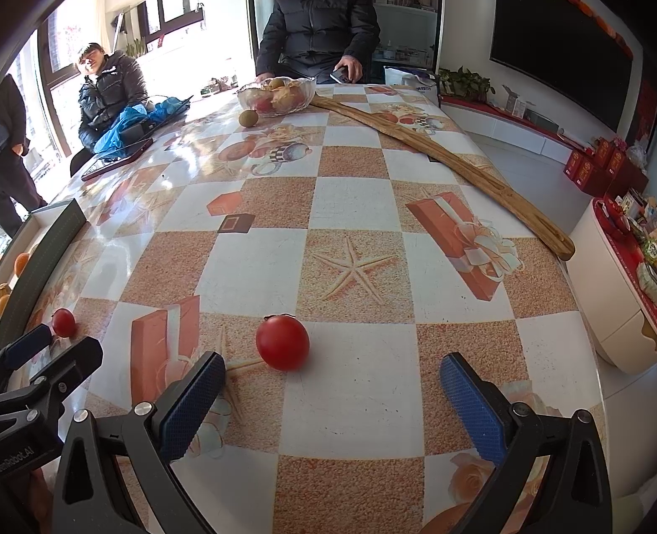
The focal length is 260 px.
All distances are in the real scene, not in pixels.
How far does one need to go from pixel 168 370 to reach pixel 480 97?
231.7 cm

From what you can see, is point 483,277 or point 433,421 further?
point 483,277

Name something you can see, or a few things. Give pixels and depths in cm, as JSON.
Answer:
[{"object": "long wooden stick", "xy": [446, 161], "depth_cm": 21.5}]

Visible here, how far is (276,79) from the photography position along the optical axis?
13.19 inches

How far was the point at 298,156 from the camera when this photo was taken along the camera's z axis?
9.26 inches

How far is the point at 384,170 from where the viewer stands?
0.705ft

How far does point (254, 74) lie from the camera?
111.8 centimetres

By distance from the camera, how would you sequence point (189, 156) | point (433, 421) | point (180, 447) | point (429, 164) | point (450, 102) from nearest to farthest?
point (180, 447) < point (433, 421) < point (429, 164) < point (189, 156) < point (450, 102)

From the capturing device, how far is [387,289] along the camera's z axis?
0.137 meters

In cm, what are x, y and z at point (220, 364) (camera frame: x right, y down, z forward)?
(-4.9, 4.4, 10.4)

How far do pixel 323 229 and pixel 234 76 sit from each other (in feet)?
4.468

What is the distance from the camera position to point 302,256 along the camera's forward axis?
15.3 cm

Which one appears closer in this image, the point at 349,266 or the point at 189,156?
the point at 349,266

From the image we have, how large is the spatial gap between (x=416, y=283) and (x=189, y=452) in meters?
0.146

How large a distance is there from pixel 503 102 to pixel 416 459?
2432 mm

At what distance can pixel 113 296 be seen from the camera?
0.136m

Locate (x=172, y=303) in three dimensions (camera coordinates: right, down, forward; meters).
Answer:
(-0.093, 0.021, 0.133)

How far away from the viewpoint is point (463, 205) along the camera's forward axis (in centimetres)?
18.3
